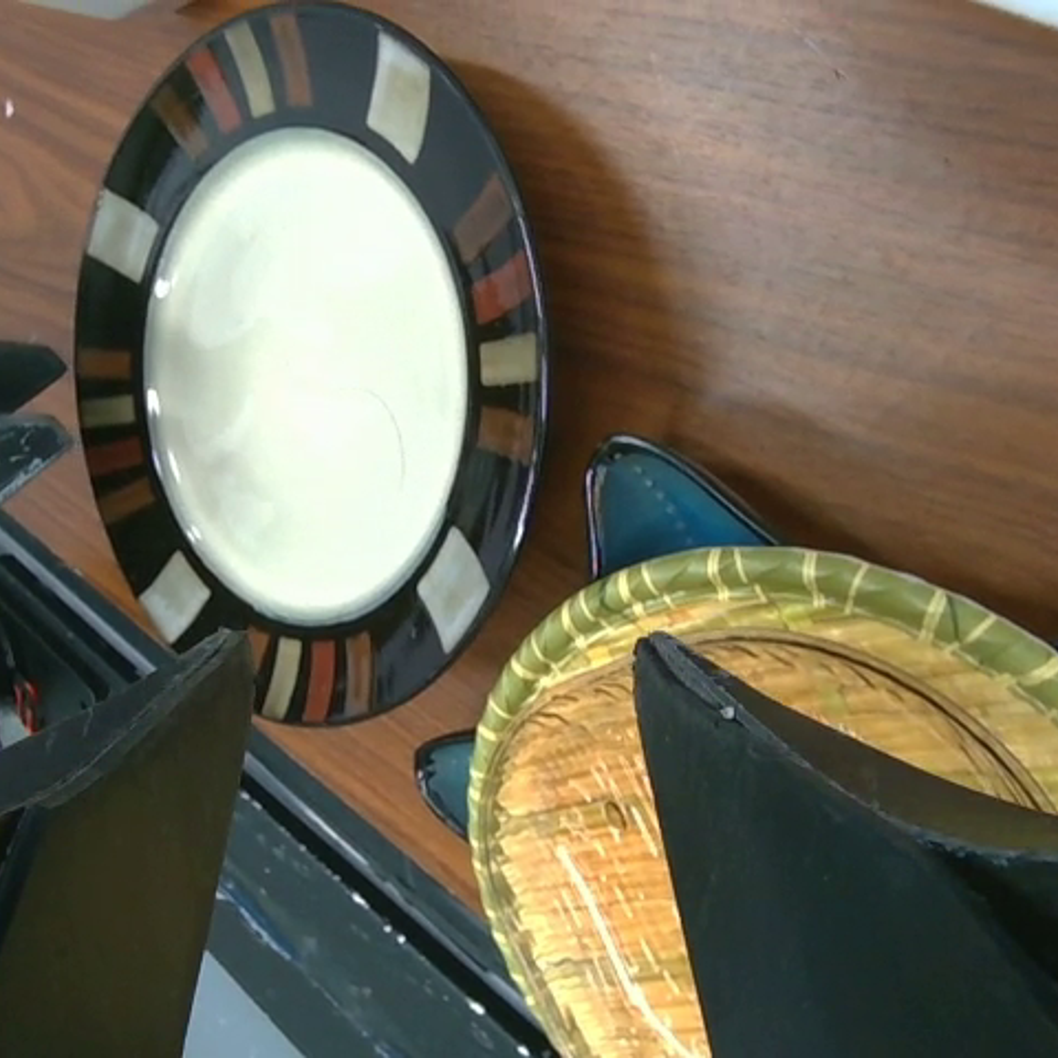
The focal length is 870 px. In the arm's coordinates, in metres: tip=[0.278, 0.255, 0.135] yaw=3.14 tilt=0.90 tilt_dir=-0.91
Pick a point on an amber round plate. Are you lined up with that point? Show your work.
Amber round plate: pixel (583, 816)
Spot straight below the gripper: (636, 566)
Error right in the picture ≈ -0.015 m
Error up in the picture ≈ -0.074 m
Picture right, in the arm's axes = (cos(yaw), sin(yaw)) = (cos(3.14), sin(3.14)) = (-1.000, 0.002)
Picture up, in the arm's axes = (-sin(yaw), cos(yaw)) = (-0.002, -1.000)
Move = error right · picture right + error up · picture up = -0.015 · (-1.000, 0.002) + (-0.074) · (-0.002, -1.000) = (0.015, 0.074) m
Target = tip + move = (0.278, 0.255) + (0.015, 0.074) = (0.293, 0.329) m
Length of the move = √(0.015² + 0.074²) = 0.076 m
Lined up (within 0.02 m)? 0.076 ≥ 0.02, so no
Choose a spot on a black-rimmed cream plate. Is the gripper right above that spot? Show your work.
Black-rimmed cream plate: pixel (309, 364)
Spot straight below the gripper: (636, 566)
Error right in the picture ≈ -0.127 m
Error up in the picture ≈ 0.046 m
Picture right, in the arm's axes = (cos(yaw), sin(yaw)) = (cos(3.14), sin(3.14)) = (-1.000, 0.002)
Picture up, in the arm's axes = (-sin(yaw), cos(yaw)) = (-0.002, -1.000)
Move = error right · picture right + error up · picture up = -0.127 · (-1.000, 0.002) + 0.046 · (-0.002, -1.000) = (0.127, -0.046) m
Target = tip + move = (0.278, 0.255) + (0.127, -0.046) = (0.405, 0.209) m
Length of the move = √(0.127² + (-0.046)²) = 0.135 m
Lined up (within 0.02 m)? 0.135 ≥ 0.02, so no
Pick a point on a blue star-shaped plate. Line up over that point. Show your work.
Blue star-shaped plate: pixel (662, 512)
Spot straight below the gripper: (636, 566)
Error right in the picture ≈ 0.002 m
Error up in the picture ≈ 0.012 m
Picture right, in the arm's axes = (cos(yaw), sin(yaw)) = (cos(3.14), sin(3.14)) = (-1.000, 0.002)
Picture up, in the arm's axes = (-sin(yaw), cos(yaw)) = (-0.002, -1.000)
Move = error right · picture right + error up · picture up = 0.002 · (-1.000, 0.002) + 0.012 · (-0.002, -1.000) = (-0.002, -0.012) m
Target = tip + move = (0.278, 0.255) + (-0.002, -0.012) = (0.276, 0.243) m
Length of the move = √((-0.002)² + (-0.012)²) = 0.012 m
Lined up before moving (within 0.02 m)? 0.012 < 0.02, so yes
